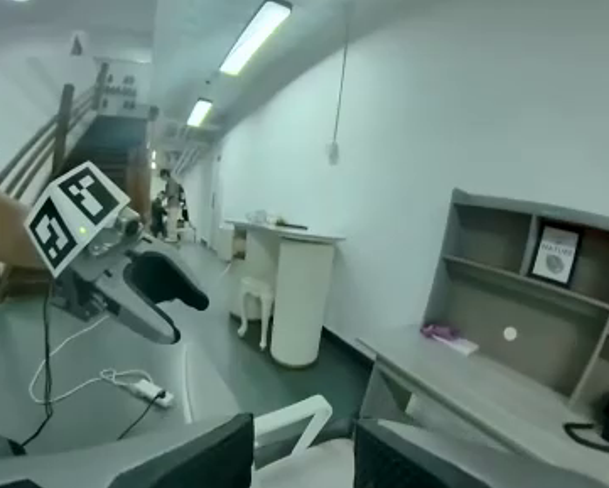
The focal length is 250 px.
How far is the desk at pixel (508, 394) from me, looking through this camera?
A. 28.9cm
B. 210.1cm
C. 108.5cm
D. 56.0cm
D
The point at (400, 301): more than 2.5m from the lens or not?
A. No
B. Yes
A
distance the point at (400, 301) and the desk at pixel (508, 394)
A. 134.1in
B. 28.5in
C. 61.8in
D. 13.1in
B
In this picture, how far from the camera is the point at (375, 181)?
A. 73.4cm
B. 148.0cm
B
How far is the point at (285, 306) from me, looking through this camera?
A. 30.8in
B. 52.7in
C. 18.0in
B
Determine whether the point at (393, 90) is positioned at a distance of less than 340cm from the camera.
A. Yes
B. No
A
